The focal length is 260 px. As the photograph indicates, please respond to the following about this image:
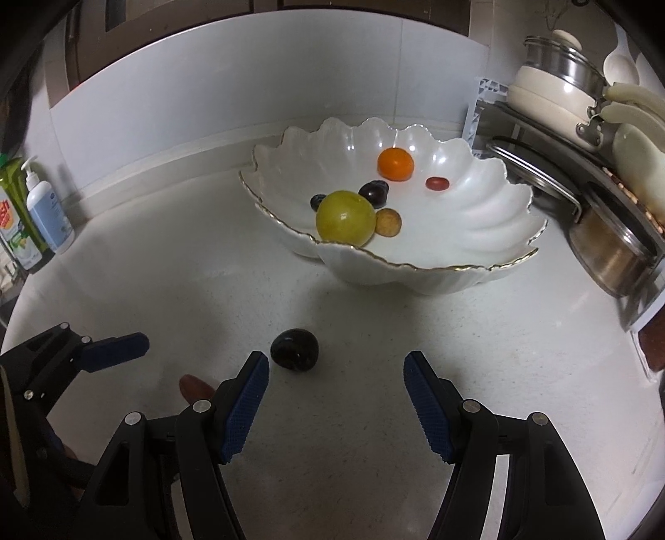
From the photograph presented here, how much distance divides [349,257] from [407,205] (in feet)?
0.55

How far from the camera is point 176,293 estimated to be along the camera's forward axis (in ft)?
0.63

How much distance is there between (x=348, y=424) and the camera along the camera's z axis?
0.14m

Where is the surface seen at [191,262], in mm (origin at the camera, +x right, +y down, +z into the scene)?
(-139, -22, 217)

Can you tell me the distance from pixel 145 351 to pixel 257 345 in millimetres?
84

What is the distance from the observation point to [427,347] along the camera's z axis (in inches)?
6.56

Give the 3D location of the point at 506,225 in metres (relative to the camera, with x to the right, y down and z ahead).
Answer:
(0.165, -0.058, 0.204)

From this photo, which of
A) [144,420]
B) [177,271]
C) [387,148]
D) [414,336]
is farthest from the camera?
[387,148]

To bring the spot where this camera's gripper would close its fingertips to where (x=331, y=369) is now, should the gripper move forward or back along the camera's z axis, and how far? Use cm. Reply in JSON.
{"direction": "forward", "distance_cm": 2.8}

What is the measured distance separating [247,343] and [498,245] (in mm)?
224

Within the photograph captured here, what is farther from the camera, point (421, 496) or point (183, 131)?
point (183, 131)

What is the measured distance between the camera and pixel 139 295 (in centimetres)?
19.0

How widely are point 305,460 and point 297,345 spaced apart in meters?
0.07

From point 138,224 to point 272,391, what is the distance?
0.30 m

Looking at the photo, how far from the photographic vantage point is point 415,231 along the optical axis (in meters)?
0.23

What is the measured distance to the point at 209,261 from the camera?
21.8 centimetres

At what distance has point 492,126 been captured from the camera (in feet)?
1.09

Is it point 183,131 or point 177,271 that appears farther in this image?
point 183,131

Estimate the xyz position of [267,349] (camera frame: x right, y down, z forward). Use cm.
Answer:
(-4.7, 4.3, 16.5)

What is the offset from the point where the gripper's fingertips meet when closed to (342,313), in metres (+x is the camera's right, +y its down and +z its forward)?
(0.003, -0.016, 0.055)

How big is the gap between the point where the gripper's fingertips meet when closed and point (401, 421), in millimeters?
59

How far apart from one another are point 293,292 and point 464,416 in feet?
0.50

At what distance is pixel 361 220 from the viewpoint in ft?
0.60

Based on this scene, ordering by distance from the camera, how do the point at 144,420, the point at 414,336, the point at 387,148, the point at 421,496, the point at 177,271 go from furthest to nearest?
the point at 387,148 > the point at 177,271 > the point at 414,336 > the point at 421,496 > the point at 144,420

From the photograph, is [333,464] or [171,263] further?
[171,263]

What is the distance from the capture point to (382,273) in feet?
0.46

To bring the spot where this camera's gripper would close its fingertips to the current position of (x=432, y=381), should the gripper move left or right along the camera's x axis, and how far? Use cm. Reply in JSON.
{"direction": "right", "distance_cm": 3.4}
